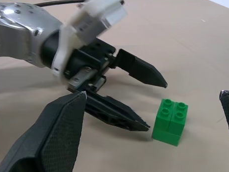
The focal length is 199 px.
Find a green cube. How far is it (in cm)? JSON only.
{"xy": [171, 121], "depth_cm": 19.5}
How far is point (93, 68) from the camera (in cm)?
21.0
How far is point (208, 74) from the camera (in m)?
0.339
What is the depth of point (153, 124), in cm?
23.7
